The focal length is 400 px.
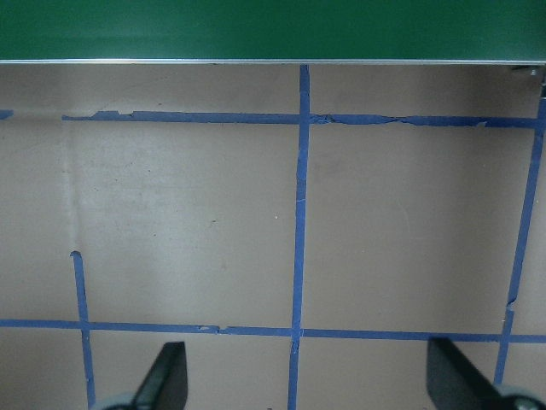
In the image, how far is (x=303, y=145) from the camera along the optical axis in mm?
411

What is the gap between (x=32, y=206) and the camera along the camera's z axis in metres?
0.433

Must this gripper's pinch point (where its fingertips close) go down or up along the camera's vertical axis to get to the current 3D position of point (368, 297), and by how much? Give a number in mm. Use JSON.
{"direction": "down", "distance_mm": 46}

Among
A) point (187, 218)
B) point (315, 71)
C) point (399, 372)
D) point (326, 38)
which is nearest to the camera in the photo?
point (326, 38)

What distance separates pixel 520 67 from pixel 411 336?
0.999 feet

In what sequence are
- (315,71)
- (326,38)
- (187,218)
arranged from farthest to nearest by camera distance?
(187,218) > (315,71) > (326,38)

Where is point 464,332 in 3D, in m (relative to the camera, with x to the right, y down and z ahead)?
(0.217, 0.146, 0.453)

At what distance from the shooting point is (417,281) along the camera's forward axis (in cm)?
44.1

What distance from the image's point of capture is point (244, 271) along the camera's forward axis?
1.456ft

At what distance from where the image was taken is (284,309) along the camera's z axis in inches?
17.83

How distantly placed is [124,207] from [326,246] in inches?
8.78

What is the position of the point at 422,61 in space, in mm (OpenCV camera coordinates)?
(120, -116, 321)

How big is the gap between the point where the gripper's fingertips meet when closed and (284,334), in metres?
0.313

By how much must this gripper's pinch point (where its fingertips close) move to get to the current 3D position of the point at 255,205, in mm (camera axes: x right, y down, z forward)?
(-32, -57, 267)

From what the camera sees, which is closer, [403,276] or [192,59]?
[192,59]

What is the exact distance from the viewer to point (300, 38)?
0.321 m

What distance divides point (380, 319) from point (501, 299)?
0.443ft

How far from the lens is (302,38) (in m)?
0.321

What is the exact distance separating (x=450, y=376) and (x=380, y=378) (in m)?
0.382

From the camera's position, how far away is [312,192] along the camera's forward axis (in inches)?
16.61

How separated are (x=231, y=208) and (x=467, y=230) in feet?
0.837

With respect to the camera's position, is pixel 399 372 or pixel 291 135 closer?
pixel 291 135

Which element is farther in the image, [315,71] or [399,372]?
[399,372]

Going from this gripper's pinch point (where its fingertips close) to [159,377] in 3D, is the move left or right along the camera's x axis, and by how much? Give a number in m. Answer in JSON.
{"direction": "left", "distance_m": 0.047}

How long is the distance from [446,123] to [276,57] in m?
0.193

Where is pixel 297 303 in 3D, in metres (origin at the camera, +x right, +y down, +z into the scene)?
(0.026, 0.112, 0.451)

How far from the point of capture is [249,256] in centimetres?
44.0
